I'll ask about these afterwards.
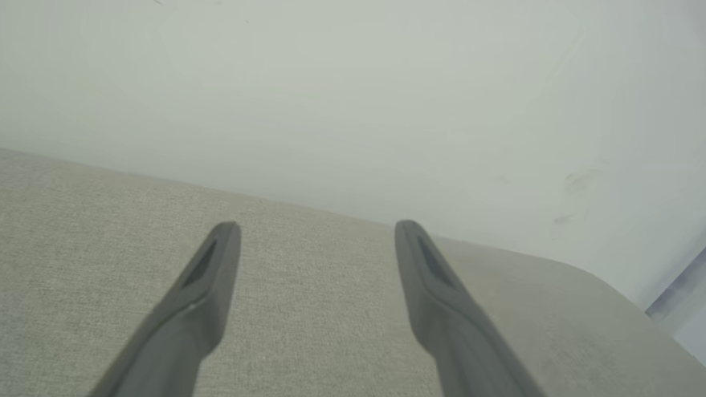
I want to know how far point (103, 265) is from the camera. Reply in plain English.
Point (103, 265) sits 11 inches from the camera.

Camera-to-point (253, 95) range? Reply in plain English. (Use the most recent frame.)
The distance between the lens and point (253, 95) is 23 inches.

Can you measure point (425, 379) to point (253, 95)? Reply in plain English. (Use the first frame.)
Taking depth into account, point (425, 379) and point (253, 95) are 18 inches apart.

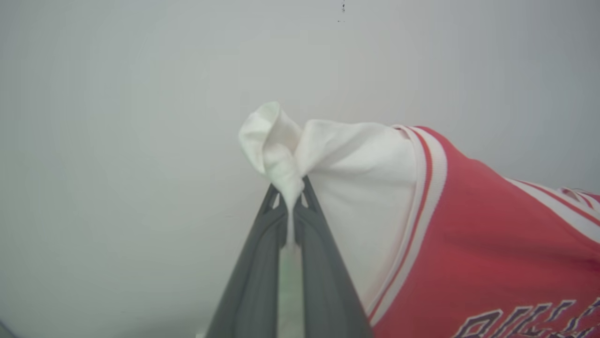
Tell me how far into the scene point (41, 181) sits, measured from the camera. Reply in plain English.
From the viewpoint of this photo, point (41, 181) is 13 inches away.

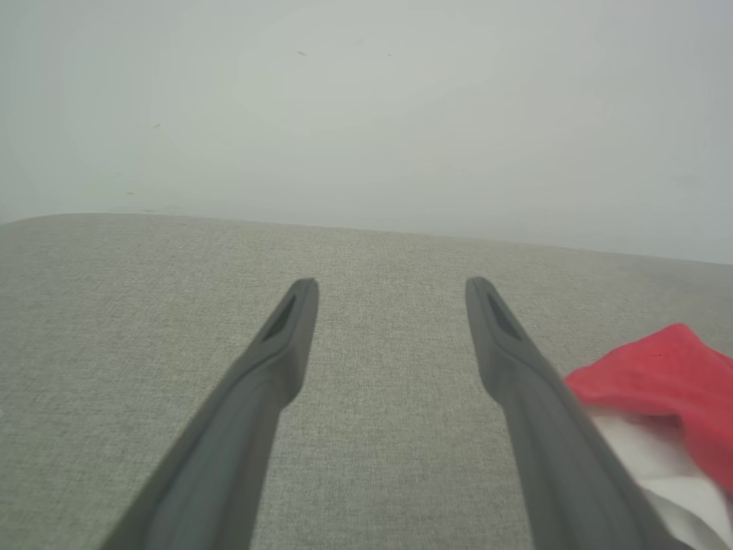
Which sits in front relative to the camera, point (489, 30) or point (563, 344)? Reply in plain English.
Comparing how far point (489, 30) and point (563, 344) are from the camera, the nearer is point (563, 344).

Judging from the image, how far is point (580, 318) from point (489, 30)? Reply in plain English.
distance from point (580, 318) to point (489, 30) is roughly 16 inches

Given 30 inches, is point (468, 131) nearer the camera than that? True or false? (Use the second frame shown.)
true

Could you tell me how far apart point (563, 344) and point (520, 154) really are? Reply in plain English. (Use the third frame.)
Measured in 3D, the distance from point (563, 344) to point (520, 154) is 15 inches.

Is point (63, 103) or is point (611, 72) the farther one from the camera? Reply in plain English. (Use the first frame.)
Of point (63, 103) and point (611, 72), the more remote from the camera is point (611, 72).

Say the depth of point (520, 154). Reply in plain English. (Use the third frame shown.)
The camera is separated from point (520, 154) by 22 inches.

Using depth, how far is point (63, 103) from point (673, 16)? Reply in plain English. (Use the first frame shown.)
The Euclidean distance from point (63, 103) to point (673, 16) measures 40 inches.

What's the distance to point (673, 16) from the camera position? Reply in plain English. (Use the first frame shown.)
The distance from the camera to point (673, 16) is 28 inches.

